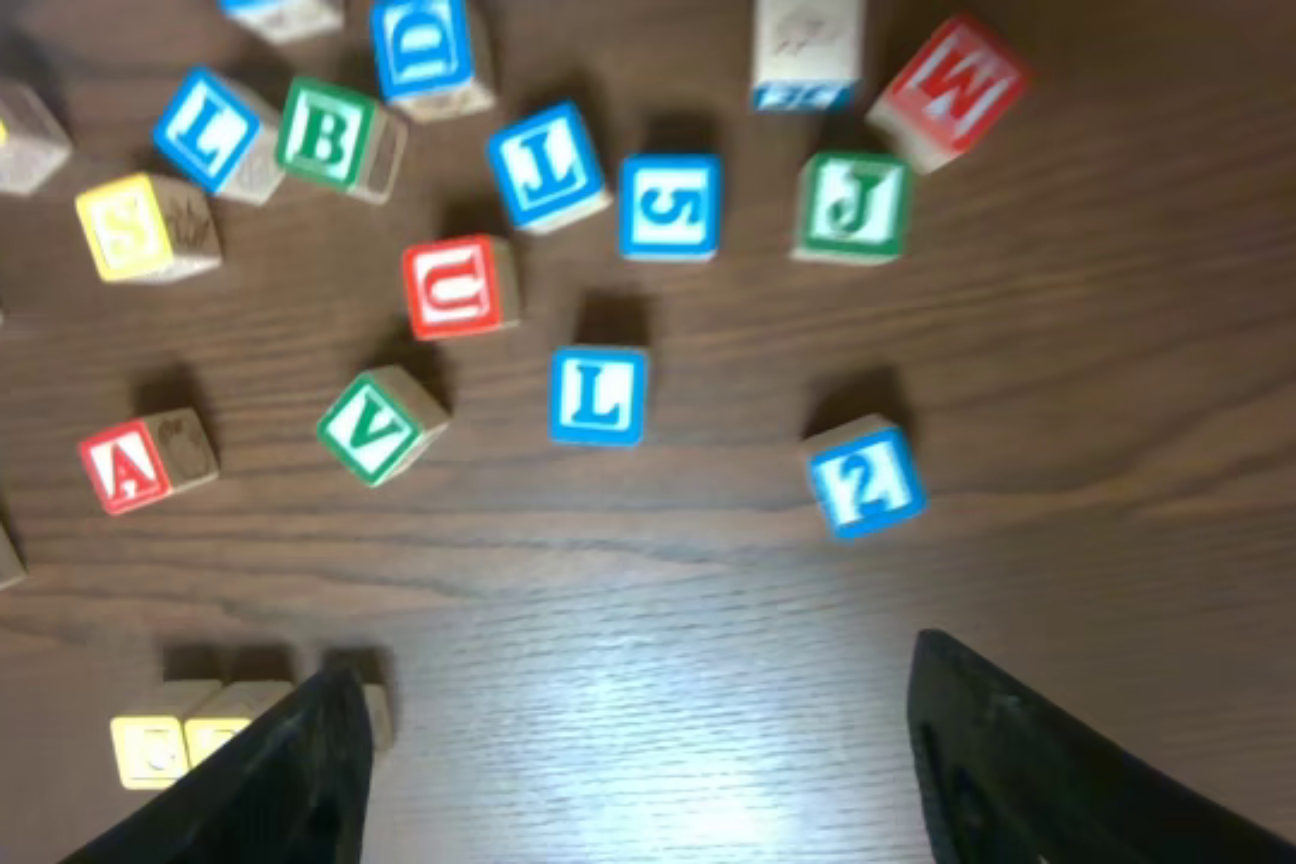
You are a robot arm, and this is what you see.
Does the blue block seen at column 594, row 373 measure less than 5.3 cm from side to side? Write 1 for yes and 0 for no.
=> 1
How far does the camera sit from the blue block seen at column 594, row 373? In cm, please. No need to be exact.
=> 26
